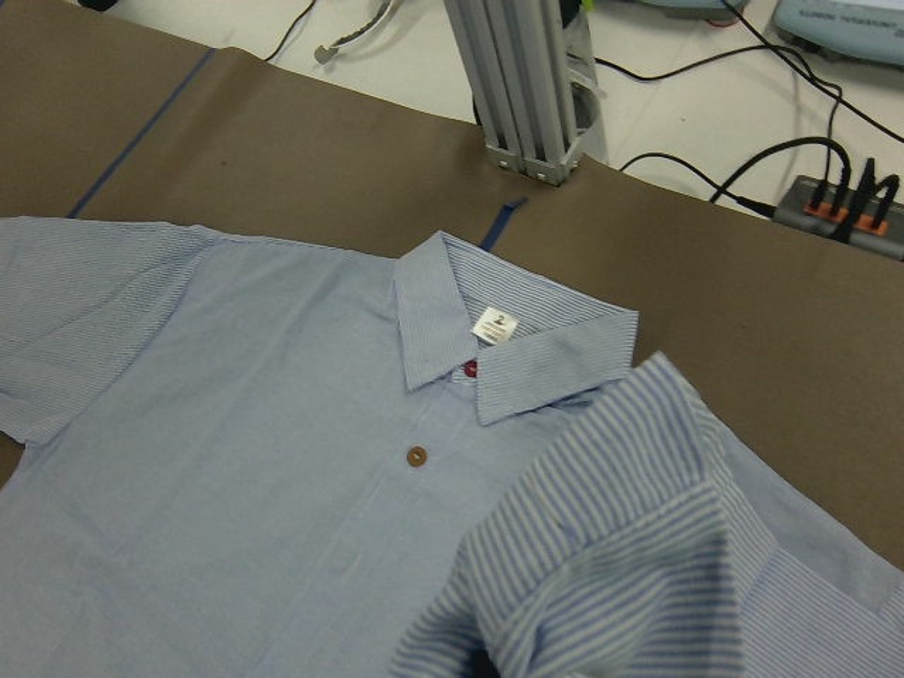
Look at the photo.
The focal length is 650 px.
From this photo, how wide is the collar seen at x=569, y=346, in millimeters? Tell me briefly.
In reality, the collar seen at x=569, y=346 is 100mm wide.
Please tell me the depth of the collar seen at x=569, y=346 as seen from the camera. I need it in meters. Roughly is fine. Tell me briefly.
The collar seen at x=569, y=346 sits 0.43m from the camera.
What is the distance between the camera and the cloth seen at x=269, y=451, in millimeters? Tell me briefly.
Along the camera's viewing axis, the cloth seen at x=269, y=451 is 461mm out.
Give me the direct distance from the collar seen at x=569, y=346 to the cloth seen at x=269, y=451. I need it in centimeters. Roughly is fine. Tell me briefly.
The Euclidean distance from the collar seen at x=569, y=346 to the cloth seen at x=269, y=451 measures 22cm.
